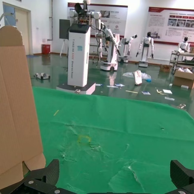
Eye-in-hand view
Which one's further back, point (52, 28) or point (161, 78)?
(1) point (52, 28) (2) point (161, 78)
(1)
how far away is point (134, 55) from point (149, 112)
(1) 9.83 m (2) 5.89 m
(2)
Which has the larger distance to the camera, point (149, 112) or point (172, 69)?
(1) point (172, 69) (2) point (149, 112)
(1)
